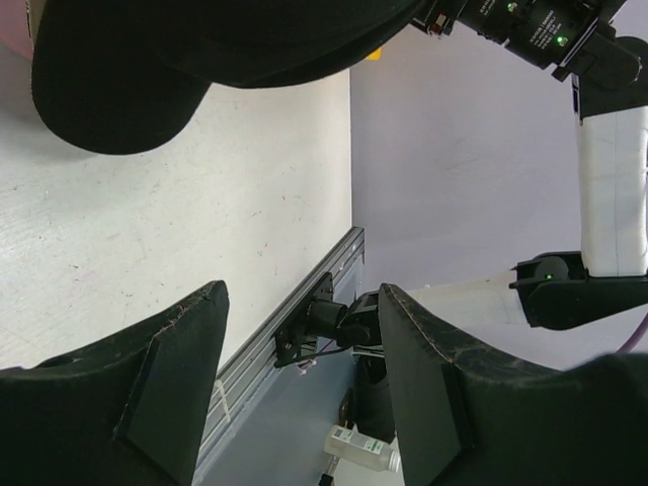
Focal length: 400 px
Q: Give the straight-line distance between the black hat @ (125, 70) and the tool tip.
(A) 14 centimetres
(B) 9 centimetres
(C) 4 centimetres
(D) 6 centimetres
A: A
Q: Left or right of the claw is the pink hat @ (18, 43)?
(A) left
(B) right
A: A
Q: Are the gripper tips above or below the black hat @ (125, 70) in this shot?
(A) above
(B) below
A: B
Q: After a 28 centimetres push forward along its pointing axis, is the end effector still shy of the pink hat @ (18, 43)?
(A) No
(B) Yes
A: A
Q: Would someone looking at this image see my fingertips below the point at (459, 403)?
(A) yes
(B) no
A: B
